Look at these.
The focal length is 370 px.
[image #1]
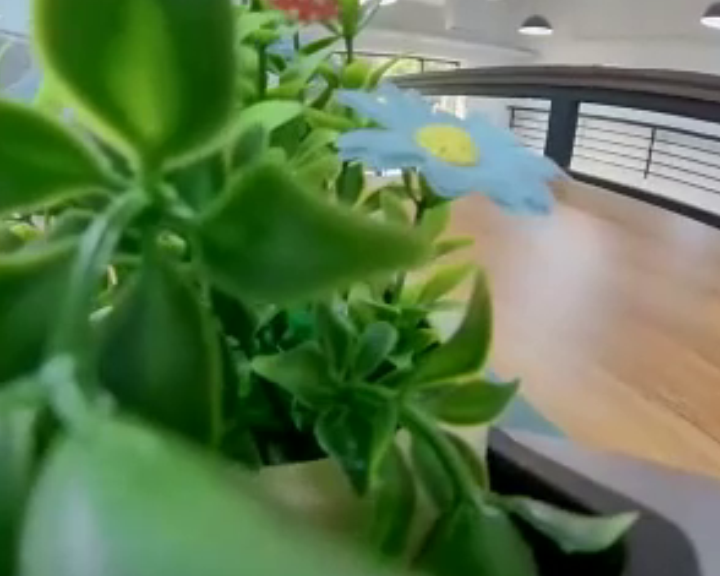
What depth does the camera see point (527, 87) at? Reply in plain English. 79.6 centimeters.
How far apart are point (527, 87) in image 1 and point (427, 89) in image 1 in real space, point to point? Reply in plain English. Approximately 38.8 centimeters.
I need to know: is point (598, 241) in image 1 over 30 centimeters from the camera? Yes
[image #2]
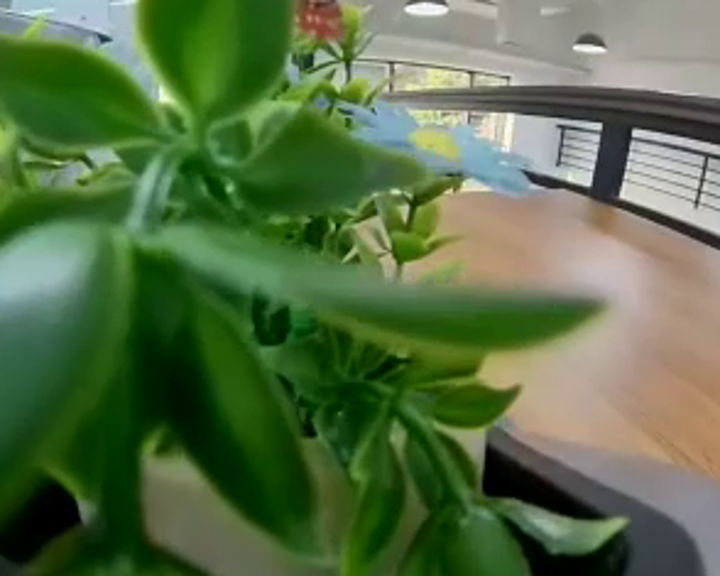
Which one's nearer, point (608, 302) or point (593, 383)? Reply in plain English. Point (593, 383), I think.
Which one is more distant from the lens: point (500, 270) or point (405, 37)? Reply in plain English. My answer is point (405, 37).
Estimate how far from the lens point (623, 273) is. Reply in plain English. About 36.0 centimeters from the camera.
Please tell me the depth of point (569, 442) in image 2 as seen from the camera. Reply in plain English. About 16.6 centimeters from the camera.
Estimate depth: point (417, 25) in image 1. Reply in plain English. 477.2 centimeters.
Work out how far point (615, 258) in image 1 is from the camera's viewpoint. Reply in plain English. Maybe 34.2 centimeters.
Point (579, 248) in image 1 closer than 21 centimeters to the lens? No
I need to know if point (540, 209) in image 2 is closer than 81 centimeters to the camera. Yes
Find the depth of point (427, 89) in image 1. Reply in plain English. 109.9 centimeters.
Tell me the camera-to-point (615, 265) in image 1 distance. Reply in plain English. Maybe 32.6 centimeters.
